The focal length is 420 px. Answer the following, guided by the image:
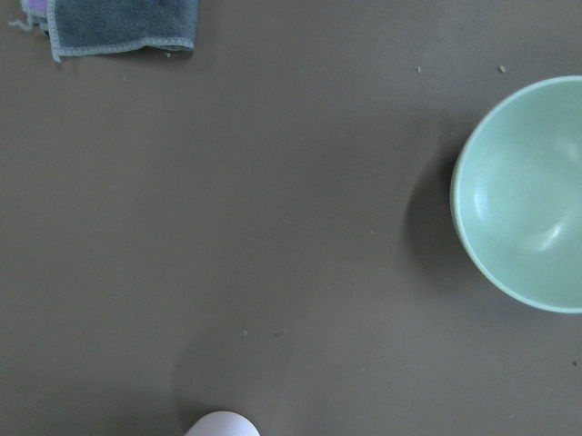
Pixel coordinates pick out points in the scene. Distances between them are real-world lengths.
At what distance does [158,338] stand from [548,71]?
1.113ft

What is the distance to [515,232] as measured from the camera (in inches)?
11.19

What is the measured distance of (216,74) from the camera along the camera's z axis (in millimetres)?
305

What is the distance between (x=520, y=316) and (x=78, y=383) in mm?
332

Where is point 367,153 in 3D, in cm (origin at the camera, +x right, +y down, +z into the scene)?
(5.4, -4.6, 30.1)

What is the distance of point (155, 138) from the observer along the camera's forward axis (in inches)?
12.20

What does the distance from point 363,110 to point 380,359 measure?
18.1 centimetres

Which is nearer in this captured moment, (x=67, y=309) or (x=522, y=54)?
(x=522, y=54)

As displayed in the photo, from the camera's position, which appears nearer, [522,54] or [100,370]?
[522,54]

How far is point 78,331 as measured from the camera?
1.050 feet

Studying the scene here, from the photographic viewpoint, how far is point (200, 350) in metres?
0.315

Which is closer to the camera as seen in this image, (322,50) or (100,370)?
(322,50)

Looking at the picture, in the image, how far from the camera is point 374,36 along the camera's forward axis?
297mm

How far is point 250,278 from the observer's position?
310 mm

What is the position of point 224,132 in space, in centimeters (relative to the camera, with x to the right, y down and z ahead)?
(-5.0, -6.2, 30.7)

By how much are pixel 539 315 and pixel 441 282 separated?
72mm

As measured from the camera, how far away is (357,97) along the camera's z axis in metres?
0.300

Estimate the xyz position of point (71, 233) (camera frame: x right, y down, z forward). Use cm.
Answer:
(-16.6, 1.3, 31.7)

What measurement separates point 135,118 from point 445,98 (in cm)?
22.3

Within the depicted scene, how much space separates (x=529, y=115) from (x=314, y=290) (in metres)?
0.181

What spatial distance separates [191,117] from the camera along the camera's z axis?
308mm
